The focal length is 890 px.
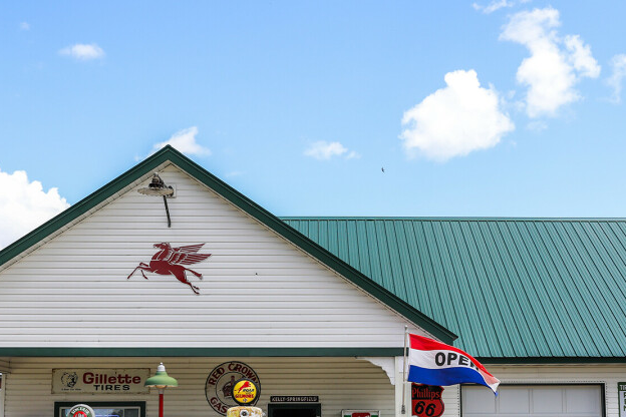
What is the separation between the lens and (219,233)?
15054 mm

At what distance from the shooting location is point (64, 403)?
17.8 metres

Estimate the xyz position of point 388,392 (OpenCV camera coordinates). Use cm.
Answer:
(150, 367, 1751)

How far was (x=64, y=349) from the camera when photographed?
1465 cm

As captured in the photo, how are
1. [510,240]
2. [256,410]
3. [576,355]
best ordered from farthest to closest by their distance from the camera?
1. [510,240]
2. [576,355]
3. [256,410]

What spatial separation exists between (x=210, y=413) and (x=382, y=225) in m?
7.22

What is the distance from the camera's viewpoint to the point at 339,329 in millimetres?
14590

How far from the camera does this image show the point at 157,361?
1747cm

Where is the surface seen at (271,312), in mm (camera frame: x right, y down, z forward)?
(-683, 1713, 14673)

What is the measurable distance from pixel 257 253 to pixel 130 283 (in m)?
2.13

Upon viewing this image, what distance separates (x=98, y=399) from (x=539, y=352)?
8.75 metres

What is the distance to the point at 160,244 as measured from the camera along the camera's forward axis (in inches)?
592

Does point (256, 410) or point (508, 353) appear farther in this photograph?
point (508, 353)

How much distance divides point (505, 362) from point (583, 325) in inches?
79.5

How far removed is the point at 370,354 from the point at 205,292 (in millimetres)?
2917

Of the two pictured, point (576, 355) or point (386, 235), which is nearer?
point (576, 355)

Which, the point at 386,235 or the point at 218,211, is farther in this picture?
the point at 386,235

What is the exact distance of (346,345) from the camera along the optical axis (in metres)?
14.5

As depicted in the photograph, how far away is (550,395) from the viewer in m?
17.8

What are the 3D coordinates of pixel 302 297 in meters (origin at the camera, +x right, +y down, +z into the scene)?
(-0.17, 1.47, 14.71)

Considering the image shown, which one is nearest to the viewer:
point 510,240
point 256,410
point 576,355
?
point 256,410

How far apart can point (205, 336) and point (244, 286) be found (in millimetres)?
1036

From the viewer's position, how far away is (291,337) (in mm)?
14568
